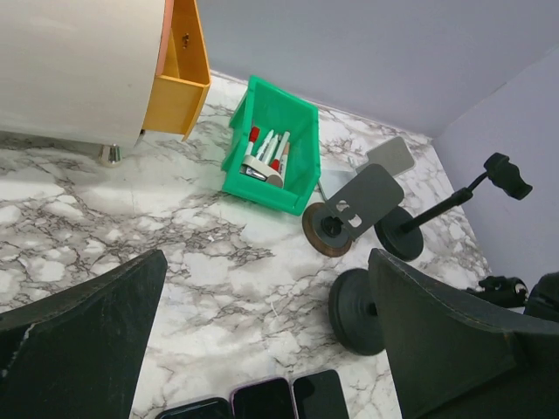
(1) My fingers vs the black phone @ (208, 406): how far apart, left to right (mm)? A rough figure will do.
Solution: 66 to the left
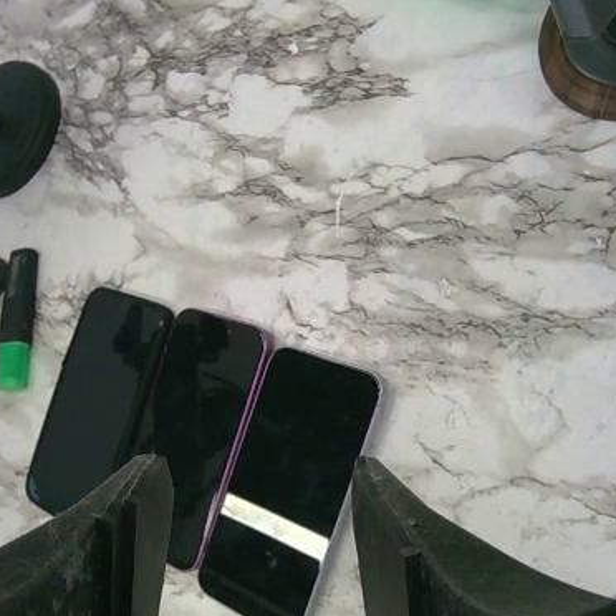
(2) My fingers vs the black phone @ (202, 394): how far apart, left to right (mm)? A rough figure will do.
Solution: 40 to the left
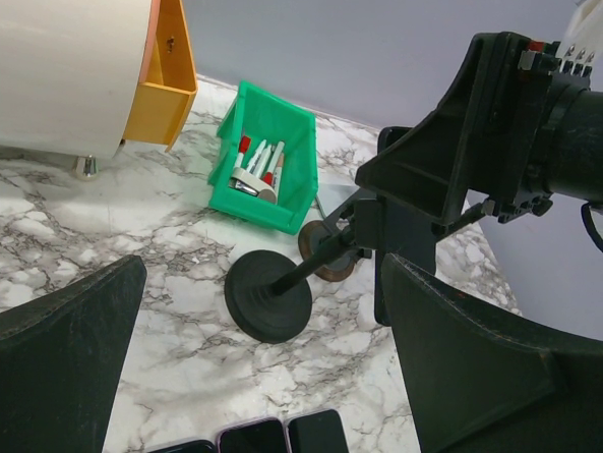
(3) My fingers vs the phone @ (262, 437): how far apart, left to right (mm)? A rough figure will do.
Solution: 11 to the left
